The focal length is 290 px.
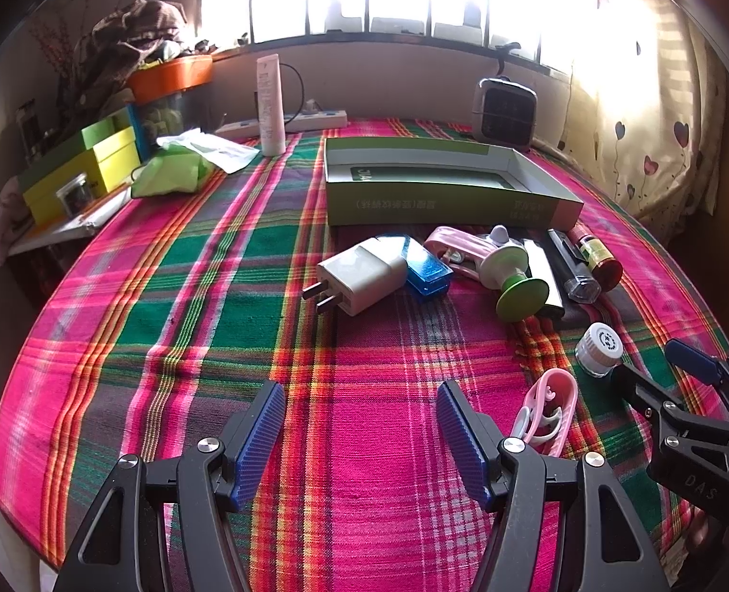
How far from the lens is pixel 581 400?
0.115 metres

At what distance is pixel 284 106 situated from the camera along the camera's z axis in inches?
23.16

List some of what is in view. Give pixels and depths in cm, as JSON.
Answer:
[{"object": "open green cardboard box", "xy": [438, 201], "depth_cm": 20.8}, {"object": "white-capped jar", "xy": [600, 349], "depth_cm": 11.7}, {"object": "red bottle", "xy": [598, 256], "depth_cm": 16.5}, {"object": "green-and-white spool", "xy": [519, 282], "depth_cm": 13.3}, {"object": "blue case", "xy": [426, 268], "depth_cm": 16.2}, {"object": "green packet", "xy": [175, 170], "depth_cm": 25.6}]

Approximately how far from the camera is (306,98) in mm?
577

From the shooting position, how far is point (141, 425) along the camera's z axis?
0.101m

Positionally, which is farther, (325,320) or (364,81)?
(364,81)

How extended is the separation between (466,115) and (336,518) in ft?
2.484

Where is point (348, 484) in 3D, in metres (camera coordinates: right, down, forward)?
(-0.006, 0.070, 0.094)

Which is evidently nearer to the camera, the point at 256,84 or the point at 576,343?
the point at 576,343

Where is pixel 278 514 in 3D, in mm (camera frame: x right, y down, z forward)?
(-31, 80, 83)

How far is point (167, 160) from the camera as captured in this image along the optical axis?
0.247m

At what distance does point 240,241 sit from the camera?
20.7cm

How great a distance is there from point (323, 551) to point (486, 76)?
2.643 ft

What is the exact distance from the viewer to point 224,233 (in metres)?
0.215

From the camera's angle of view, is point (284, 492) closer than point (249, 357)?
Yes

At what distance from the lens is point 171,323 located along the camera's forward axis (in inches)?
5.84

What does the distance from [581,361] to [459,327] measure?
7.6 cm

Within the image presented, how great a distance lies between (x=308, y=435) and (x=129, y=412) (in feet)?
0.316
